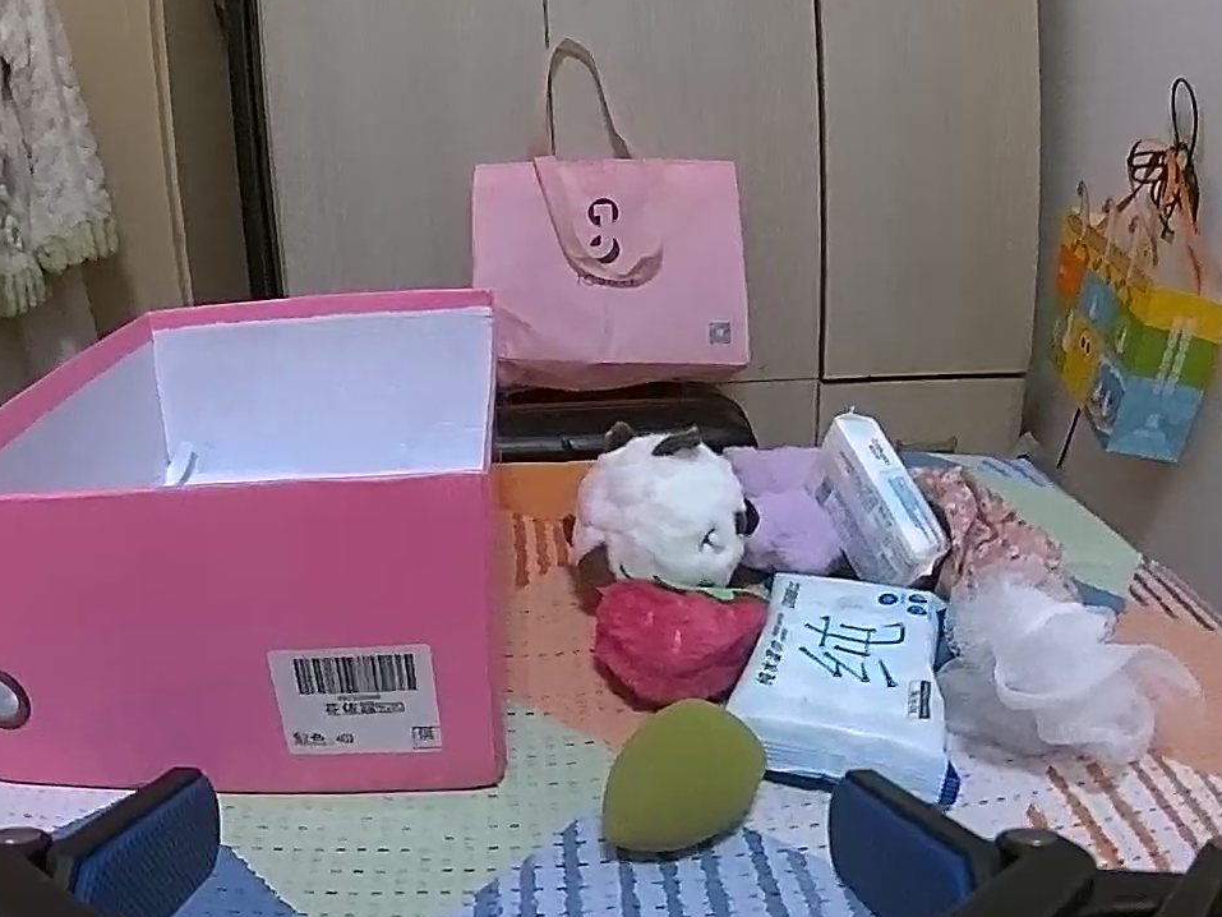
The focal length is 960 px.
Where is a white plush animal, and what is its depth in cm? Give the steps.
Location: (663, 501)
Endpoints: (579, 495), (755, 519)
Size in pixels = sqrt((755 - 579)^2 + (519 - 495)^2) = 178 px
Real size: about 7.4 cm
Distance = focal length * real size / size in pixels = 960 * 7.4 / 178 = 39.9 cm
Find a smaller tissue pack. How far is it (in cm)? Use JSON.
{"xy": [839, 691], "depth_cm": 31.3}
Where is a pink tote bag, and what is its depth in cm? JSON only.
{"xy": [613, 265], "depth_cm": 105.9}
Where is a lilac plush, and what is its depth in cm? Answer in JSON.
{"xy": [797, 535], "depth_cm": 41.3}
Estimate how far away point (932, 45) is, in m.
1.06
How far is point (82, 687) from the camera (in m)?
0.29
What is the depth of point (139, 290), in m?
1.27
